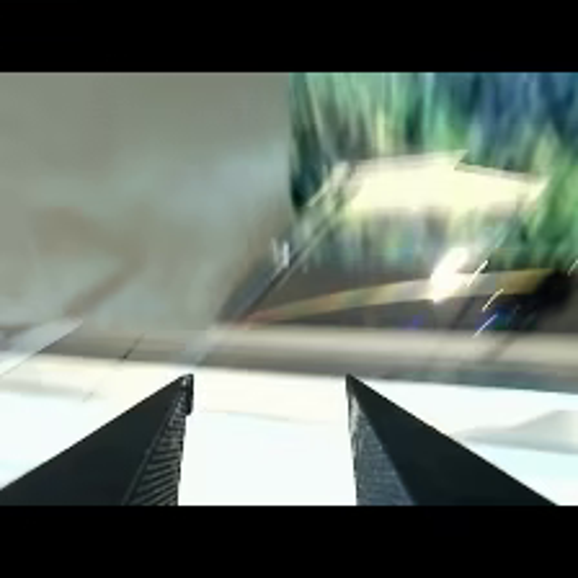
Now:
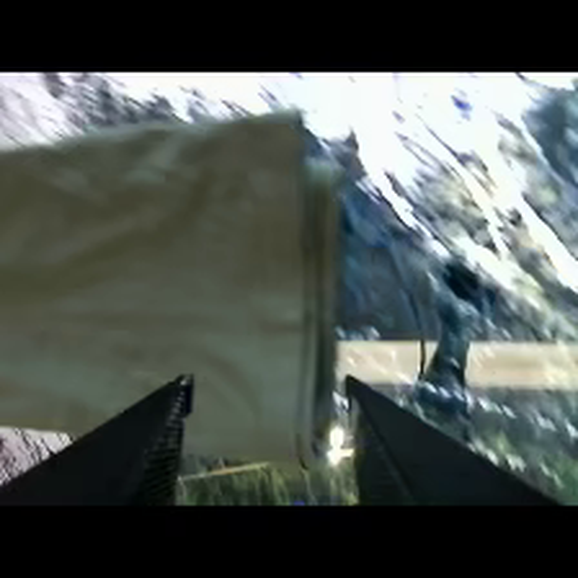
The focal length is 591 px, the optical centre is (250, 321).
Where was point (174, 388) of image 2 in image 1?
on the gripper
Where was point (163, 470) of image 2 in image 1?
on the gripper
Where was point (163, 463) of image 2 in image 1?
on the gripper
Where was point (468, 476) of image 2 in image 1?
on the gripper
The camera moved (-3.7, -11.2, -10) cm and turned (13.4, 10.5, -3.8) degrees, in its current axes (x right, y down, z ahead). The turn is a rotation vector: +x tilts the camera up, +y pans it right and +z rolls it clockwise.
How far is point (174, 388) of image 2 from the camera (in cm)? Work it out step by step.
In image 1: it moves with the camera, so can't triangulate
Estimated depth ≈ 15.4 cm
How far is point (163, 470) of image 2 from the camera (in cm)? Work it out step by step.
In image 1: it moves with the camera, so can't triangulate
Estimated depth ≈ 14.0 cm
